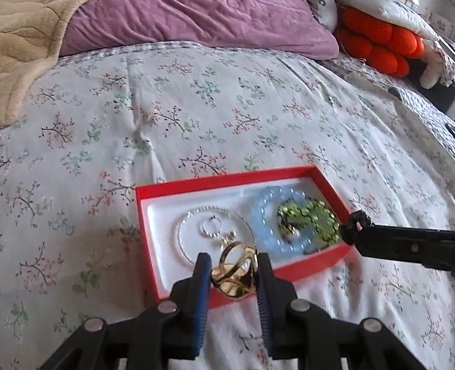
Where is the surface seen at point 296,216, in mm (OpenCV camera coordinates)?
(60, 27, 203)

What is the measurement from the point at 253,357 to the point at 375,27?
1.00 m

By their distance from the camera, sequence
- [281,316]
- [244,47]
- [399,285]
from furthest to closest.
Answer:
[244,47] → [399,285] → [281,316]

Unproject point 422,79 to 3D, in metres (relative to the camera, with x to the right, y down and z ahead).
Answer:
(0.810, -0.460, 0.693)

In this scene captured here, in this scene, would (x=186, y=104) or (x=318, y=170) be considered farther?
(x=186, y=104)

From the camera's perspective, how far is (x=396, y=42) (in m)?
0.61

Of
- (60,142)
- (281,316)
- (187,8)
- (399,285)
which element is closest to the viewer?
(281,316)

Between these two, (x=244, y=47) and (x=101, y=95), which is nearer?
(x=101, y=95)

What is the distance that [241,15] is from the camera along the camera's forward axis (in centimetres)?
52.0

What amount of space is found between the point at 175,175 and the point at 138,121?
104 millimetres

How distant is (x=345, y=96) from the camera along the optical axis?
0.45 metres

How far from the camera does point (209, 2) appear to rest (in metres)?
0.48

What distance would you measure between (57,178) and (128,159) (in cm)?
8.9

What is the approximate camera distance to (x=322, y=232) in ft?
0.65

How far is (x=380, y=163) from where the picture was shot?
14.09 inches

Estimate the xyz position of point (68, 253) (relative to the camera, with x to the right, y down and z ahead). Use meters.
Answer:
(-0.144, 0.059, 0.178)

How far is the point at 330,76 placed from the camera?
491 mm

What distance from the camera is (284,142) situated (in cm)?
32.8

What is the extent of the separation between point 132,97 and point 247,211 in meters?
0.24

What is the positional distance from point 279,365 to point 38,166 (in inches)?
13.38

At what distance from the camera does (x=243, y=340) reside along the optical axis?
0.535 feet

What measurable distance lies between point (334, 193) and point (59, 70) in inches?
18.92

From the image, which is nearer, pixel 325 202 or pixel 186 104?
pixel 325 202
